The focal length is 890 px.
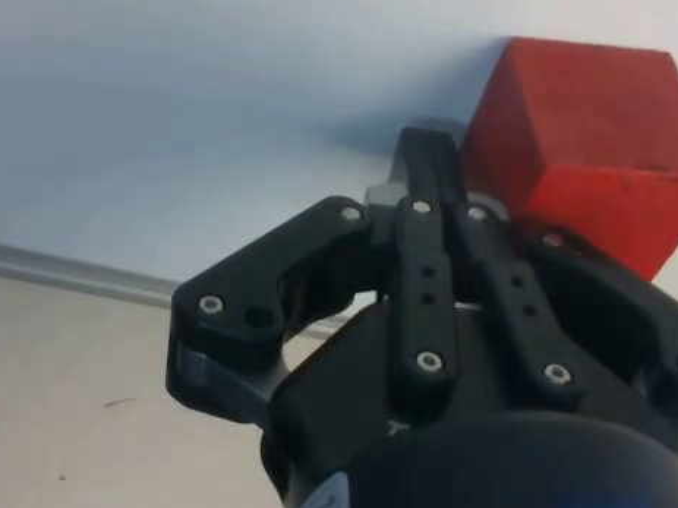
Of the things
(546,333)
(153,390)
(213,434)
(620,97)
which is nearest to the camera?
(546,333)

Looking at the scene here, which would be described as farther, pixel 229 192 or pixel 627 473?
pixel 229 192

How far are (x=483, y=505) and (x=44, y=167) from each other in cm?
20.9

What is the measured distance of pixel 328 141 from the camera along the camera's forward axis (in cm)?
27.6

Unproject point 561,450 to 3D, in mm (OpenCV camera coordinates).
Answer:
(29, 25, 116)

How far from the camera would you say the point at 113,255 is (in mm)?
310

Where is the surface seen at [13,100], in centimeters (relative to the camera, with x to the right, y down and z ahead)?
(-9.3, -4.4, 25.6)

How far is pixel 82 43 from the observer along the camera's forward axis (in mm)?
243

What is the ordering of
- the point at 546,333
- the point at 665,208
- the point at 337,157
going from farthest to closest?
the point at 337,157, the point at 665,208, the point at 546,333

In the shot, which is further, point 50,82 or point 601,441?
point 50,82

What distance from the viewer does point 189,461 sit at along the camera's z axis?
17.33 inches

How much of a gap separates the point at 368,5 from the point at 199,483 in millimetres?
299

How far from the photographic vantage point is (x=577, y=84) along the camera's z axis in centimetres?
23.2

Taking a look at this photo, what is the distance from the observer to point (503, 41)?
25.2cm

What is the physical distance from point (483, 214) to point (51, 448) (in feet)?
0.981

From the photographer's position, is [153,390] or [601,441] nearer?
[601,441]

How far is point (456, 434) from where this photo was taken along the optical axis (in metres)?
0.117

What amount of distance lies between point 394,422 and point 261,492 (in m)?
0.353

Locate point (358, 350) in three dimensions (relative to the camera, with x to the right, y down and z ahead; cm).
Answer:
(0.3, 1.6, 15.0)

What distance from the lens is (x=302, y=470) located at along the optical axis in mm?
130

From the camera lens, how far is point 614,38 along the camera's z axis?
9.96 inches

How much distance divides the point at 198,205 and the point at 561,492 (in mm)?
204

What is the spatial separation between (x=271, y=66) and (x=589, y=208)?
0.099 metres
